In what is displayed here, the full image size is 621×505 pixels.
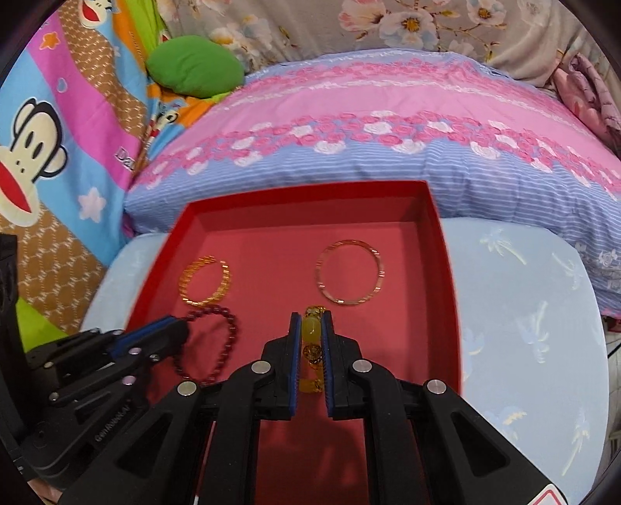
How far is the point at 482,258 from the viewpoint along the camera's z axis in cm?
17.2

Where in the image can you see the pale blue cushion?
(523, 310)

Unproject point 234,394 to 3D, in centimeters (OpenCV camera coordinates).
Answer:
(-2.4, 4.1, 6.4)

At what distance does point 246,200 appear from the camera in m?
0.223

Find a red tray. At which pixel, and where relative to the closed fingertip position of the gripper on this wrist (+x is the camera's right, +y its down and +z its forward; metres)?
(303, 194), offset (-0.009, -0.096, 0.078)

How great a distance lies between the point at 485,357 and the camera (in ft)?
0.419

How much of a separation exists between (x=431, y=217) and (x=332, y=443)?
0.172 metres

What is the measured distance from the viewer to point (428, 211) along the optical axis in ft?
0.552

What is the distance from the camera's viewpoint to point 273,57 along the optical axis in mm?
699

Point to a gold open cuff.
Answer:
(205, 281)

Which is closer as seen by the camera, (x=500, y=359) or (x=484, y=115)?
(x=500, y=359)

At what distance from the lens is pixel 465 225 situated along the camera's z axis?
0.196m

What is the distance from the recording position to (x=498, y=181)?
188mm

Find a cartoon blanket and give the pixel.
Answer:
[58, 136]

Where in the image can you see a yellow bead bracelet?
[312, 330]

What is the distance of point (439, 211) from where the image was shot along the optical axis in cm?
22.4

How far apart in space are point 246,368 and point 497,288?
7.55 inches

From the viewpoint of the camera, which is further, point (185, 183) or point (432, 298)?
point (185, 183)

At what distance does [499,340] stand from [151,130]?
709mm

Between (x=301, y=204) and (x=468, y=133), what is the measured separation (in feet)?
0.810

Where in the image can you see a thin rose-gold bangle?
(349, 272)

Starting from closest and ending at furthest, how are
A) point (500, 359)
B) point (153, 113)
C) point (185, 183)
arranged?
point (500, 359) < point (185, 183) < point (153, 113)

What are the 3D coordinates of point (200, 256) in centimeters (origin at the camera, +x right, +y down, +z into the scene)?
(-12.3, -0.6, 24.7)
